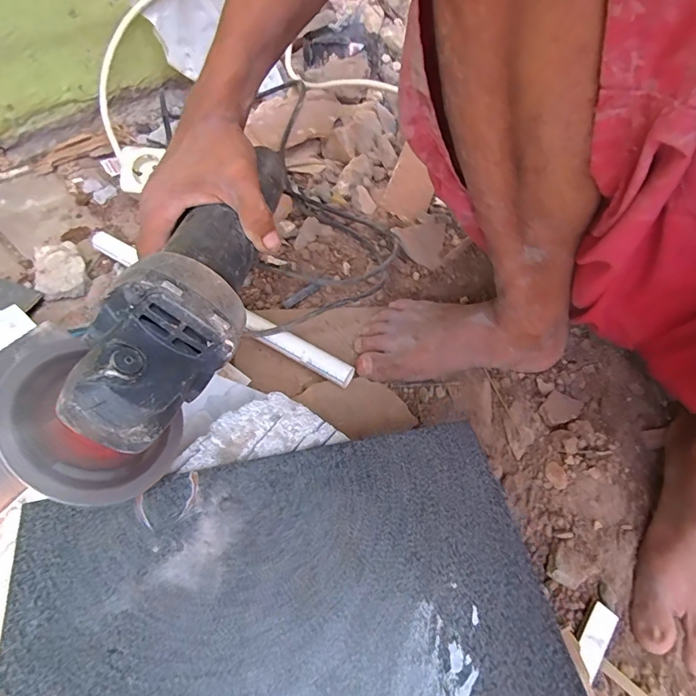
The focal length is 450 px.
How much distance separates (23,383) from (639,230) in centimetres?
35.0

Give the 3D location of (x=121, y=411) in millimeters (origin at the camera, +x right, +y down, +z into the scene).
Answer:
(-111, 31, 219)

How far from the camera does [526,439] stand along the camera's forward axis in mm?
427

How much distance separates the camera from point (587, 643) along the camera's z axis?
1.089 ft

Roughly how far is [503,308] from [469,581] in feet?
0.75

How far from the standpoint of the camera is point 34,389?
0.812ft

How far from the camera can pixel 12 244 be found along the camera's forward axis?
520mm

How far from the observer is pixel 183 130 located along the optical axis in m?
0.31

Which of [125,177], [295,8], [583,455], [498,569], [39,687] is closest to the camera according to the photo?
[39,687]

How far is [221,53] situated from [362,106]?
43.1cm

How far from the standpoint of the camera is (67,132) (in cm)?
60.7

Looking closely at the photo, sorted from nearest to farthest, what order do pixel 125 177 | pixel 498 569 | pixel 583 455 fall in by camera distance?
1. pixel 498 569
2. pixel 583 455
3. pixel 125 177

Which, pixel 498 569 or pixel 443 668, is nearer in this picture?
pixel 443 668

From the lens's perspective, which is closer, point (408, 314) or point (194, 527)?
point (194, 527)

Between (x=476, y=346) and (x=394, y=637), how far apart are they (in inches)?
10.08

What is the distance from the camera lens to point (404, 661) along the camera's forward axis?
0.793 ft

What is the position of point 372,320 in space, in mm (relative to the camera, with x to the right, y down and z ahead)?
(27, -29, 480)

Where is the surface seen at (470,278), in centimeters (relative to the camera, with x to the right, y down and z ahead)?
(14.8, -8.4, 53.9)

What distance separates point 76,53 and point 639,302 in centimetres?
69.1

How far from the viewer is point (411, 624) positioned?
253mm

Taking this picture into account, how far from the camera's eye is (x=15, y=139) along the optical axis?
570mm

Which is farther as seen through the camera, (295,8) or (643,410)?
(643,410)

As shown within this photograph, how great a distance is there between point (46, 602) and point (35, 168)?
0.56 m
